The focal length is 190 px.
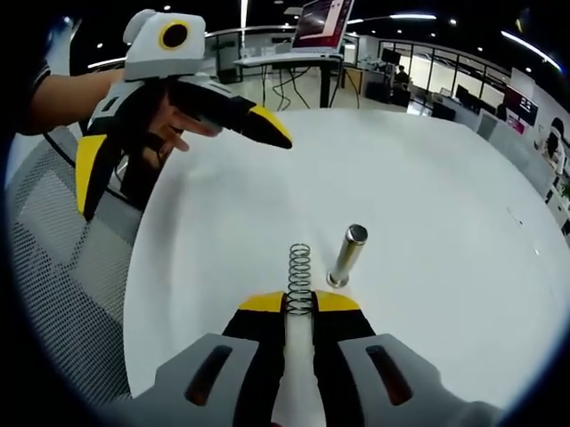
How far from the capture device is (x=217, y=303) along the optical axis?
0.12m

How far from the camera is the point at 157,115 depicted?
0.463 ft

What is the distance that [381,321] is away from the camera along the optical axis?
0.10 m

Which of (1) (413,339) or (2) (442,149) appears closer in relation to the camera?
(1) (413,339)

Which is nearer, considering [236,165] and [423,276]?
[423,276]

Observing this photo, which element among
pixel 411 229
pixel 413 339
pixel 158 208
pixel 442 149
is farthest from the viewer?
pixel 442 149

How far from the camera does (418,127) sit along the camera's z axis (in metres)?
0.40

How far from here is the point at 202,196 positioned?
202 millimetres

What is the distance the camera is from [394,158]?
26.2 centimetres

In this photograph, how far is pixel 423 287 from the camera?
0.389 feet

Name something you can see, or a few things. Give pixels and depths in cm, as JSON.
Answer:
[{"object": "white desk", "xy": [427, 197], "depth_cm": 19.8}, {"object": "small coiled steel spring", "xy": [300, 261], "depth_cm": 14.3}, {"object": "short upright silver metal pin", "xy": [346, 256], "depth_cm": 10.0}]

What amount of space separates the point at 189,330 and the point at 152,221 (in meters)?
0.14

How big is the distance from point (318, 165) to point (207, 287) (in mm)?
193

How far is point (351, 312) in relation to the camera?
0.256ft

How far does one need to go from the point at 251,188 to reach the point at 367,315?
0.17m

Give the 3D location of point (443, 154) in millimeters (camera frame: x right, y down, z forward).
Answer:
(324, -122, 298)

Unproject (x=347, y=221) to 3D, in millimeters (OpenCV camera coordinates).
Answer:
(52, 10, 173)

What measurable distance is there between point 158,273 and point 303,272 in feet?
0.42
